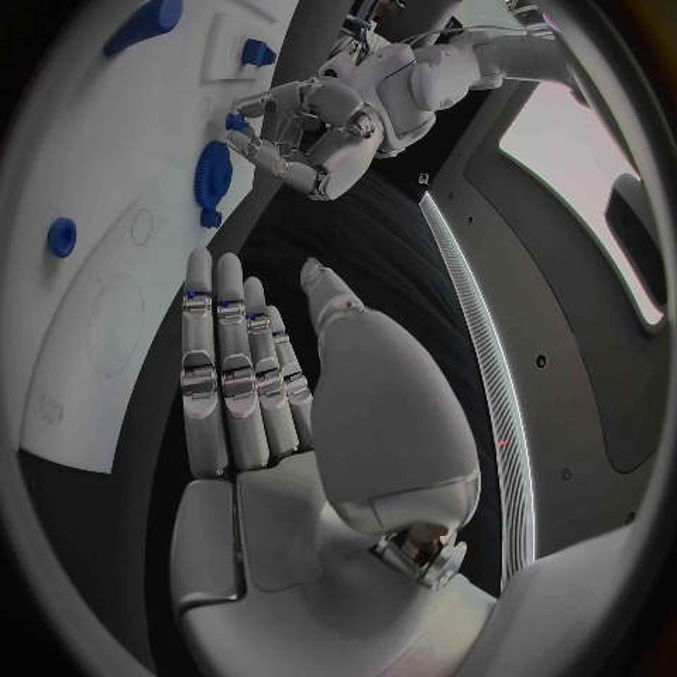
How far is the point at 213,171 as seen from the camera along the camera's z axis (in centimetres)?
14.0

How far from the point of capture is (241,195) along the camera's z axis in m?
0.262

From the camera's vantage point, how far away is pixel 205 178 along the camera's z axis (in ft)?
0.439

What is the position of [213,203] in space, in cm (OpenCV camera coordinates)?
(-13.2, -11.9, 16.6)

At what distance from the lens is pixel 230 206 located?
0.785ft

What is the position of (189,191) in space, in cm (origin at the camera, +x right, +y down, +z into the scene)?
(-13.7, -11.2, 12.9)

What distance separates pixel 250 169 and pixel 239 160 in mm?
55

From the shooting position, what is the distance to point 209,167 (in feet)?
0.433

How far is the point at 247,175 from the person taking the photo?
0.805ft

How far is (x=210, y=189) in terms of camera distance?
5.95 inches

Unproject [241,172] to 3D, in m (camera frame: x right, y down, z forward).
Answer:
(-0.136, -0.196, 0.223)

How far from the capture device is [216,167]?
14.0 cm

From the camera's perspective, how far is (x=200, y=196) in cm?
14.3
